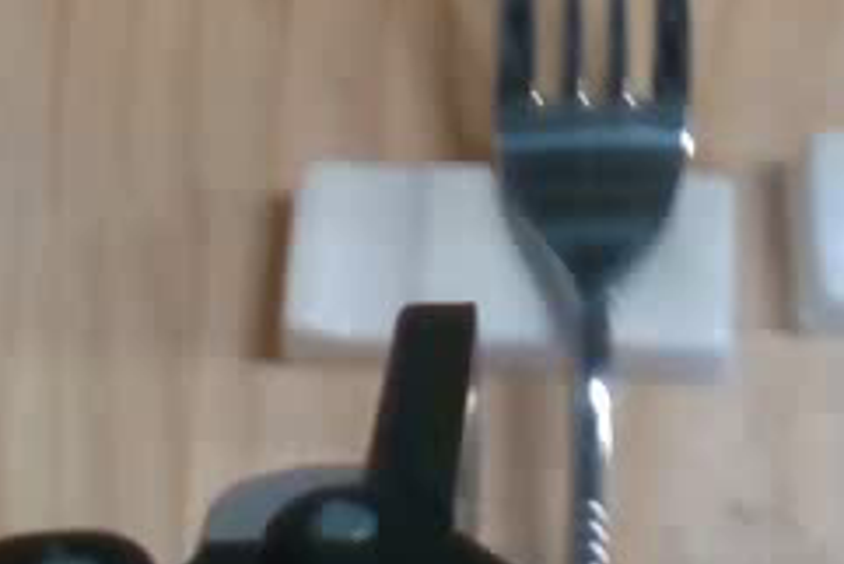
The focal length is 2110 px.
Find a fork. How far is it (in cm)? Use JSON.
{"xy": [590, 162], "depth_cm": 35.3}
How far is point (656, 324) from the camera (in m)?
0.349
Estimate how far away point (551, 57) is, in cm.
36.3
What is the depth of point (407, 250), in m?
0.353
